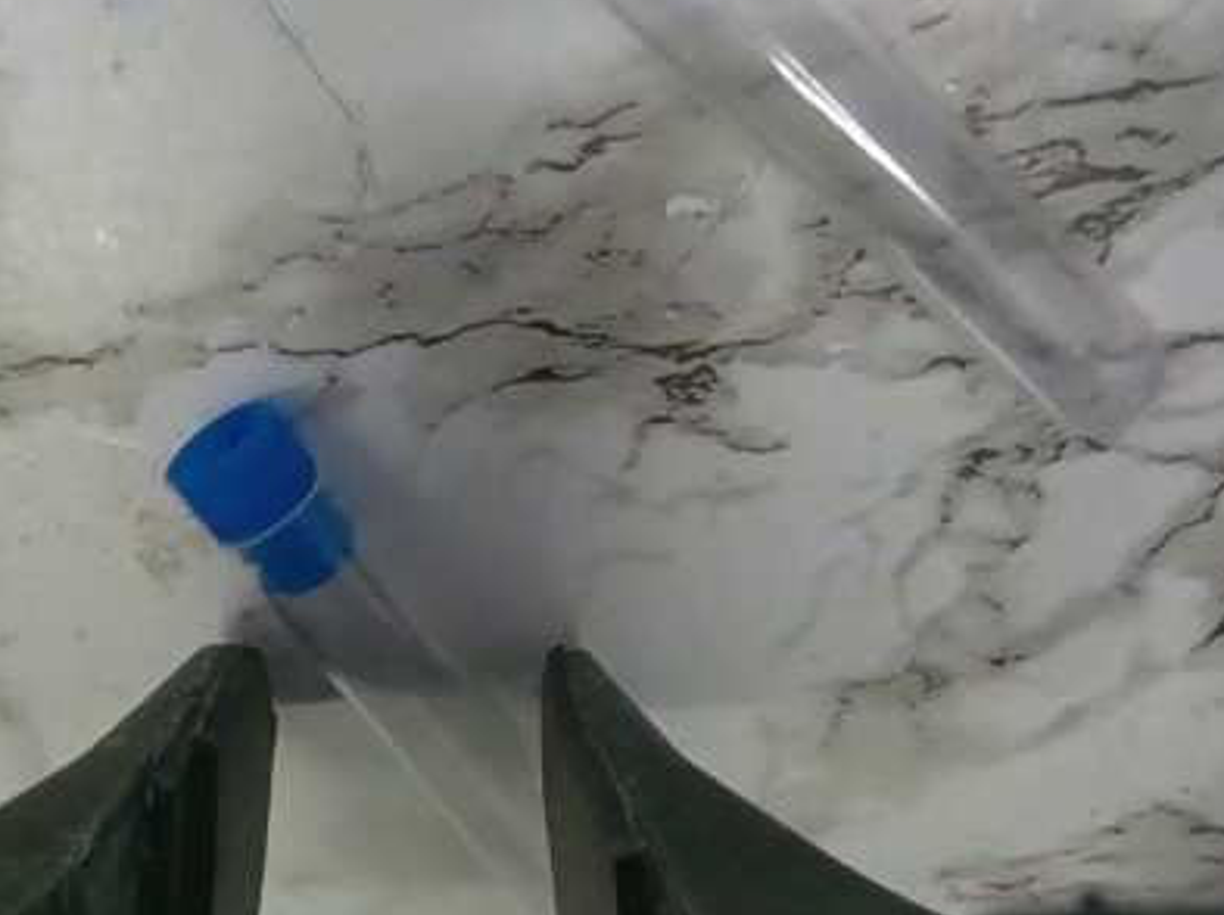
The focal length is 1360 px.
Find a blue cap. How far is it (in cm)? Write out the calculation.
Position in the image: (244, 474)
Edges: (208, 423), (334, 574)
Span in pixels = √((334 − 208)² + (574 − 423)²) = 197 px
True span ≈ 2.0 cm
Depth = focal length × true span ÷ span in pixels = 1360 × 2.0 ÷ 197 = 13.8 cm
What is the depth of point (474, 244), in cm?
12.4
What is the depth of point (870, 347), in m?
0.127
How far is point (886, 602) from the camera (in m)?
0.143
